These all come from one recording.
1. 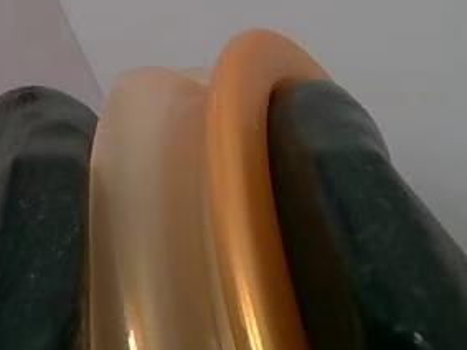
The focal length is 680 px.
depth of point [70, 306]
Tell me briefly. I'd estimate 63 millimeters.
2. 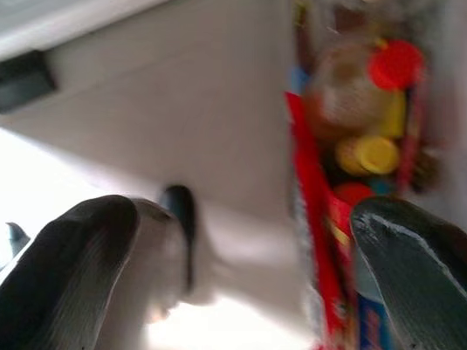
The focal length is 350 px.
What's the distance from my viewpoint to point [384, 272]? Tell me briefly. About 89 millimeters from the camera.
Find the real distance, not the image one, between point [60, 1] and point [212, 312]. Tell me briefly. About 572 millimeters, straight-line.
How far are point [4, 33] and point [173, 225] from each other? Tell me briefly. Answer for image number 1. roughly 609 millimeters
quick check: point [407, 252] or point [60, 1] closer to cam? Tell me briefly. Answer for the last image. It's point [407, 252].
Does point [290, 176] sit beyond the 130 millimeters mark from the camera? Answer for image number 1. no
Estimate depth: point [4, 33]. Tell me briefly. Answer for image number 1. Around 624 millimeters.
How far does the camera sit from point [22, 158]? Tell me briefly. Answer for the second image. Around 619 millimeters.
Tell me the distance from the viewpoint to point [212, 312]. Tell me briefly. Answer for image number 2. The camera is 644 millimeters from point [212, 312].
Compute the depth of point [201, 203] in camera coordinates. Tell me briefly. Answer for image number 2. I'd estimate 637 millimeters.
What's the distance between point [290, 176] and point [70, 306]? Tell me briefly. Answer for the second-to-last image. About 27 millimeters, straight-line.
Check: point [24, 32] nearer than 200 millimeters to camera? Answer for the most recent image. no
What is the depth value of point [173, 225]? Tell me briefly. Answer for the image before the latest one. The depth is 74 millimeters.
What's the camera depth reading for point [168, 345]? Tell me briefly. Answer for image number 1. 69 millimeters or so.
